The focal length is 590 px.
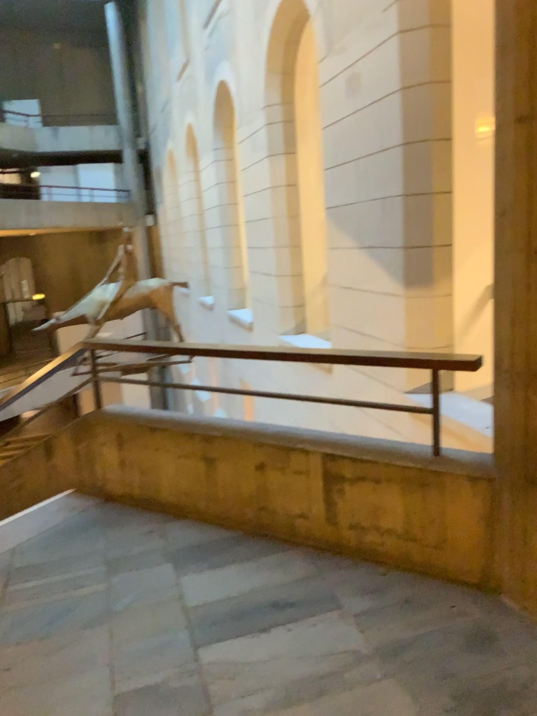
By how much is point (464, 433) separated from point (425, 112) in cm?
238

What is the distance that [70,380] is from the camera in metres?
4.00

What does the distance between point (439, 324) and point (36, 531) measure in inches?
129

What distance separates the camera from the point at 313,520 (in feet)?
9.34

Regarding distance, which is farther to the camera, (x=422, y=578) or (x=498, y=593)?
(x=422, y=578)

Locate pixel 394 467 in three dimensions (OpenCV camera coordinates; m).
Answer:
(0.56, 0.51, 2.60)

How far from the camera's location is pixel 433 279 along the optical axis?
4645mm

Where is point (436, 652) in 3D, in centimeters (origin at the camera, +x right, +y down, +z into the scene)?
(59, 106, 208)

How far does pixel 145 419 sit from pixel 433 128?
3.01 m

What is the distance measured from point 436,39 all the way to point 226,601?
4.04 m

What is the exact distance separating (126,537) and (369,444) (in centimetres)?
138

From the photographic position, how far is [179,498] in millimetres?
3332

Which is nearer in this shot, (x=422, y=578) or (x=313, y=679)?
(x=313, y=679)

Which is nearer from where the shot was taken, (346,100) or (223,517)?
(223,517)

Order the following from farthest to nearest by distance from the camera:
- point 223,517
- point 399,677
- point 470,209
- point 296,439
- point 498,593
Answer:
point 470,209 > point 223,517 > point 296,439 > point 498,593 > point 399,677

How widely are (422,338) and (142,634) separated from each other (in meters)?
3.22

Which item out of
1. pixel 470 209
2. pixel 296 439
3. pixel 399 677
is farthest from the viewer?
pixel 470 209

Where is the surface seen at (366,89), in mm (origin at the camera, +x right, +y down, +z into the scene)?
(792, -2083, 4742)

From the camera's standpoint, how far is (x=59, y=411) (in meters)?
3.99

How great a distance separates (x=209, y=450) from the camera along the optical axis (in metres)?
3.16

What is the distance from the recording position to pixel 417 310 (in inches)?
185

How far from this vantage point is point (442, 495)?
8.15 feet

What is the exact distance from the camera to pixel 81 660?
218cm
